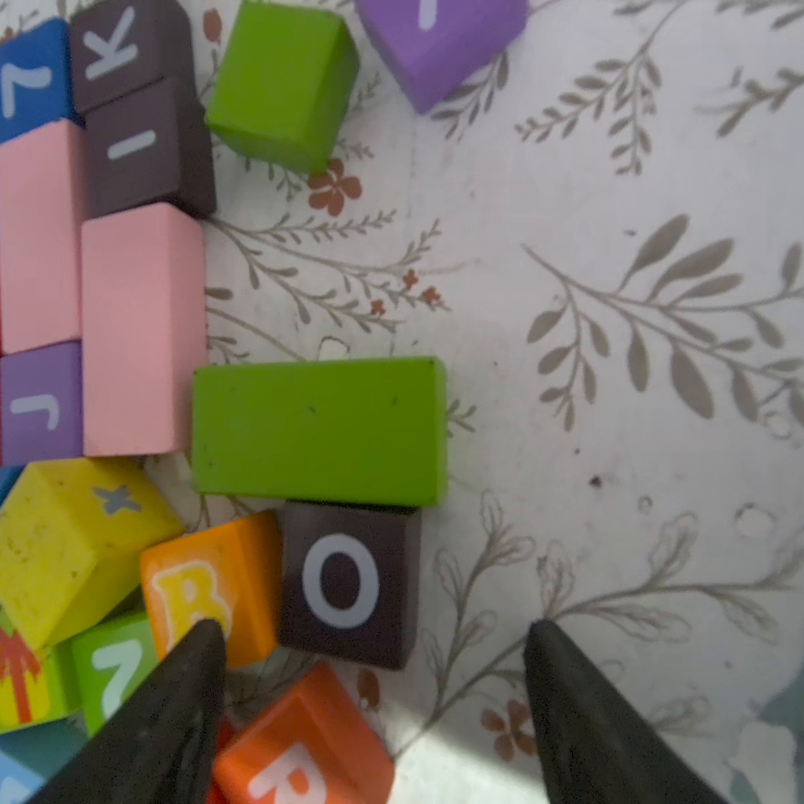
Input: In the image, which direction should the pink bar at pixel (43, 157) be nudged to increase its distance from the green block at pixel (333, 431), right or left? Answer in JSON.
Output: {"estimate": "left"}
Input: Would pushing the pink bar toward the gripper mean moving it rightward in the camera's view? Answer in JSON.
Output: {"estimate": "yes"}
